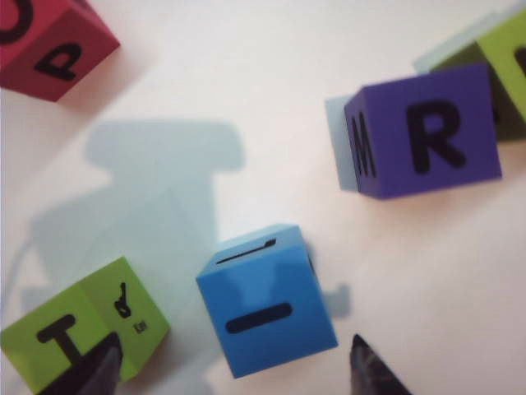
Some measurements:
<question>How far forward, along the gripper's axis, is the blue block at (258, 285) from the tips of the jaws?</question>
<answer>around 6.1 cm</answer>
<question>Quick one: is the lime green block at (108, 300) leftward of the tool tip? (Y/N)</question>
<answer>Y</answer>
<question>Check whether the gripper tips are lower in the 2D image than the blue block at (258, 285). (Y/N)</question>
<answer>Y</answer>
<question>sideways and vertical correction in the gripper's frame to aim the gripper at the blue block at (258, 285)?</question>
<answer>0.4 cm to the right, 3.4 cm down</answer>
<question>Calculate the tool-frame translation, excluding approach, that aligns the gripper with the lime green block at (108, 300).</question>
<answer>7.0 cm to the left, 5.4 cm down</answer>
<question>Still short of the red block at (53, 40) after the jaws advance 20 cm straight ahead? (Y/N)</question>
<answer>N</answer>
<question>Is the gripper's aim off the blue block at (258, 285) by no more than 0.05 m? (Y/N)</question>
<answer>Y</answer>
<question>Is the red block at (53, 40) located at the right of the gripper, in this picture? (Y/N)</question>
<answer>N</answer>
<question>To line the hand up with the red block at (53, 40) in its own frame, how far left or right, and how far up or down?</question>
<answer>9.0 cm to the left, 6.0 cm up</answer>
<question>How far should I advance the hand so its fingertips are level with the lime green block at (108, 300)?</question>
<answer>around 7.1 cm</answer>
